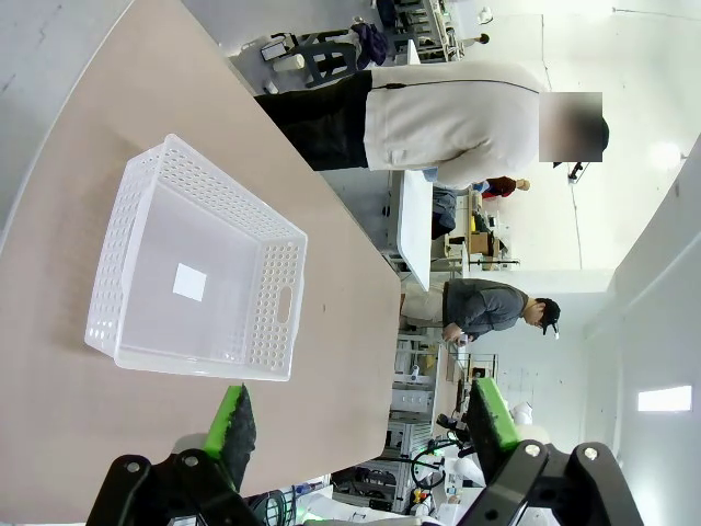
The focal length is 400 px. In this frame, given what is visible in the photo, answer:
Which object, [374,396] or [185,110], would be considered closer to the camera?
[185,110]

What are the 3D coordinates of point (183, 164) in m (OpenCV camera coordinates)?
(-0.168, -0.105, 0.368)

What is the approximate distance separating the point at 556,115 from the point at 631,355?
331.1 cm

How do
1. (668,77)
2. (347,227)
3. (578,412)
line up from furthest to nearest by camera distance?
1. (578,412)
2. (668,77)
3. (347,227)

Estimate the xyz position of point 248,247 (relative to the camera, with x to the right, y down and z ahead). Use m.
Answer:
(-0.147, -0.031, 0.559)

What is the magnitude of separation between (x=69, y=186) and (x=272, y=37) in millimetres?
1735

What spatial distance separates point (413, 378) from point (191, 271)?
8.425 ft

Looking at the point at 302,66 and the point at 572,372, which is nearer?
the point at 302,66

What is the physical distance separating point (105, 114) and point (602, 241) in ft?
13.582

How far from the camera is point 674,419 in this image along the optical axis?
2.192 metres

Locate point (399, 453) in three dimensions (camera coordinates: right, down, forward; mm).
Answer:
(326, 1230, 2445)

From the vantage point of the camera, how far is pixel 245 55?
157.1 cm

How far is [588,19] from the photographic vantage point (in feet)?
9.914

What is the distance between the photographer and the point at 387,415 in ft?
3.809

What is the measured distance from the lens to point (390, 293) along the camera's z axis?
1.192 m

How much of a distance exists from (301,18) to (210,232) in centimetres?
212.5

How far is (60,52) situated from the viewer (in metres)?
0.260

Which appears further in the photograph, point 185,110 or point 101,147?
point 185,110

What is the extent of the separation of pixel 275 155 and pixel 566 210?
3.760 m

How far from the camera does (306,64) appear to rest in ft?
6.247

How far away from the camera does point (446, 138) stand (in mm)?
1004

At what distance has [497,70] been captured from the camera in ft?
3.011

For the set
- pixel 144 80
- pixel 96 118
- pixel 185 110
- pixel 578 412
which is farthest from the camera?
pixel 578 412
